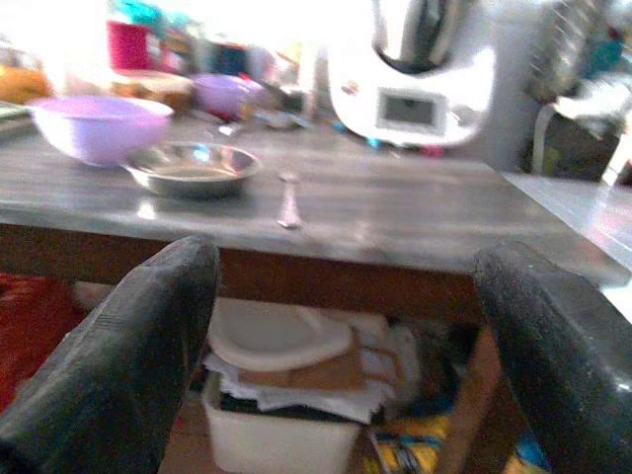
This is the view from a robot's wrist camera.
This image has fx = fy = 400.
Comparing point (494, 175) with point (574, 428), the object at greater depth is point (494, 175).
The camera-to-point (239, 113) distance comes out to 770 mm.
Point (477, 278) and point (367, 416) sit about 742 mm from each other.
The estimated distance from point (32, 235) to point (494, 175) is 601 mm.
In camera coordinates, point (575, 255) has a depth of 371 mm.
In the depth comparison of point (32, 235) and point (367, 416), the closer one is point (32, 235).
